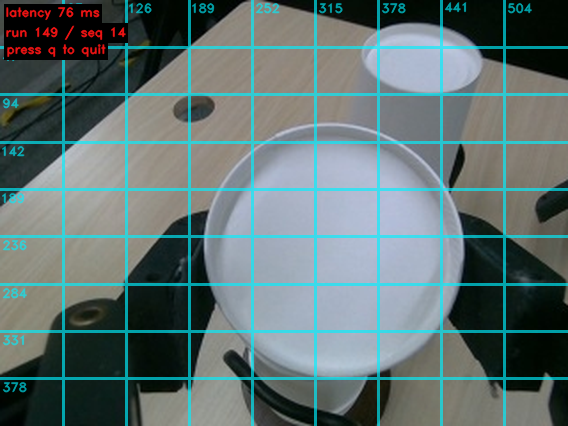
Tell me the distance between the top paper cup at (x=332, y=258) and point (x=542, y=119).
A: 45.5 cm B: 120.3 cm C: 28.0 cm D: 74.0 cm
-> A: 45.5 cm
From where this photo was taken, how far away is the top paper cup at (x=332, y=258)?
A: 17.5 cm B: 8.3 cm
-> B: 8.3 cm
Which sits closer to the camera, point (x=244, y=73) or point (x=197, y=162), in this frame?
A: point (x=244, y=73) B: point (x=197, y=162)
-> B: point (x=197, y=162)
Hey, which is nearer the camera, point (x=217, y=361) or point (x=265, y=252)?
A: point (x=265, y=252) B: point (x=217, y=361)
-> A: point (x=265, y=252)
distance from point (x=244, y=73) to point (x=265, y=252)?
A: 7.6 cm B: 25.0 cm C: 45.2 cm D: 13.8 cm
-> C: 45.2 cm
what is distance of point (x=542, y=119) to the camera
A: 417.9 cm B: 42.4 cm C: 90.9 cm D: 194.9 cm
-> B: 42.4 cm
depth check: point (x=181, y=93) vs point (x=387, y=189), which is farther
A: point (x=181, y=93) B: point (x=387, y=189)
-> A: point (x=181, y=93)
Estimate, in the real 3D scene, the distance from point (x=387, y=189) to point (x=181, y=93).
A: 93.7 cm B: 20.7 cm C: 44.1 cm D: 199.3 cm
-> C: 44.1 cm
